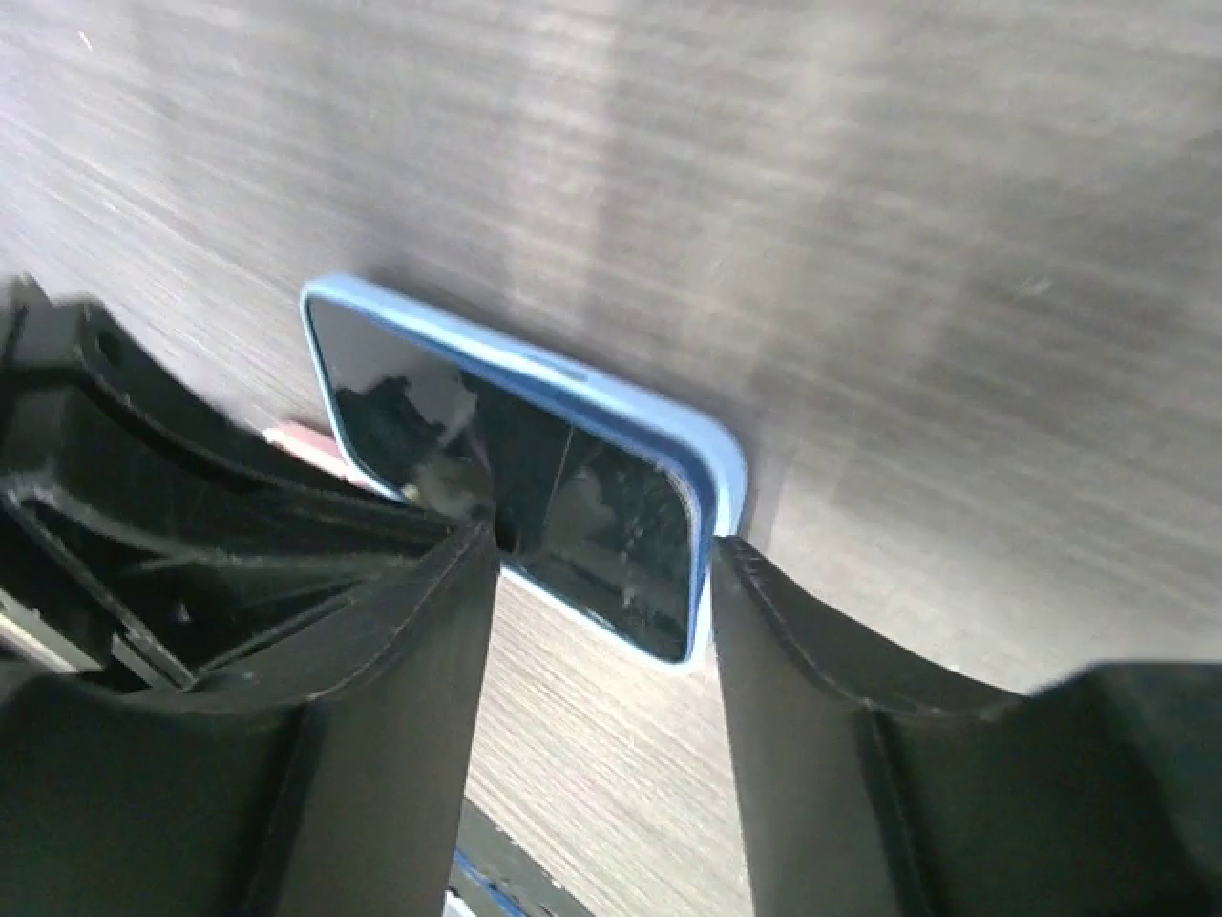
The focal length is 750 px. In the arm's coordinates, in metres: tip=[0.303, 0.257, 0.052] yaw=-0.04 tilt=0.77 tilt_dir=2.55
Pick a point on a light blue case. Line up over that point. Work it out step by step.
Light blue case: pixel (720, 470)
Going straight down, the gripper lands at: (677, 494)
Gap right in the image ≈ 0.008 m
Gap up in the image ≈ 0.007 m
Image right, in the arm's axes = (cos(yaw), sin(yaw)) = (cos(-0.04), sin(-0.04)) = (0.999, -0.040)
Image up, in the arm's axes = (-sin(yaw), cos(yaw)) = (0.040, 0.999)
Move = gap right × image right + gap up × image up = 0.008 × (0.999, -0.040) + 0.007 × (0.040, 0.999) = (0.008, 0.007) m
Goal = tip + move = (0.303, 0.257) + (0.008, 0.007) = (0.311, 0.264) m
Distance to move = √(0.008² + 0.007²) = 0.011 m
Lined up before the move (within 0.02 m)? 0.011 < 0.02, so yes
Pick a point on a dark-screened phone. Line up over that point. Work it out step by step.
Dark-screened phone: pixel (506, 470)
Going straight down, the gripper lands at: (677, 494)
Gap right in the image ≈ -0.056 m
Gap up in the image ≈ -0.014 m (as if seen from straight overhead; perspective puts the point's pixel above the landing spot)
Image right, in the arm's axes = (cos(yaw), sin(yaw)) = (cos(-0.04), sin(-0.04)) = (0.999, -0.040)
Image up, in the arm's axes = (-sin(yaw), cos(yaw)) = (0.040, 0.999)
Move = gap right × image right + gap up × image up = -0.056 × (0.999, -0.040) + (-0.014) × (0.040, 0.999) = (-0.057, -0.012) m
Goal = tip + move = (0.303, 0.257) + (-0.057, -0.012) = (0.246, 0.245) m
Distance to move = √((-0.057)² + (-0.012)²) = 0.058 m
Lined up before the move (within 0.02 m)? 0.058 ≥ 0.02, so no
